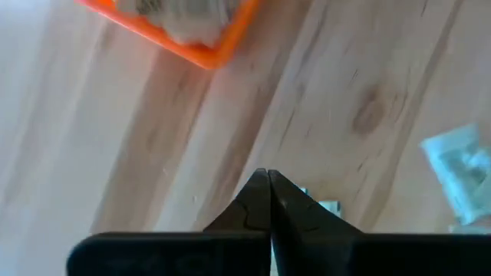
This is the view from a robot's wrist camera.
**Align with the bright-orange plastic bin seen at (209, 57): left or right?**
left

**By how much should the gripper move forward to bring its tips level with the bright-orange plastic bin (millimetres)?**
75 millimeters

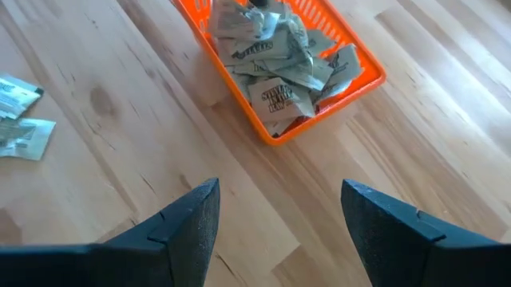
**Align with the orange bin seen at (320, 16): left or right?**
right

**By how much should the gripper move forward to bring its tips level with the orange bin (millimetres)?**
155 millimeters

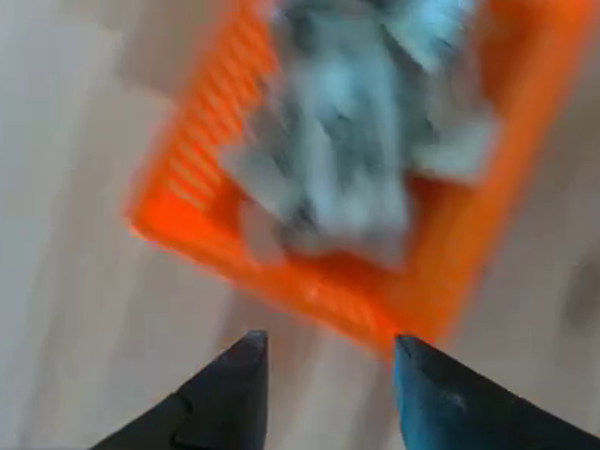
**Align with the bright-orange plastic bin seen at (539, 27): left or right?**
right

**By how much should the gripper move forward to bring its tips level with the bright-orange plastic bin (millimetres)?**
115 millimeters

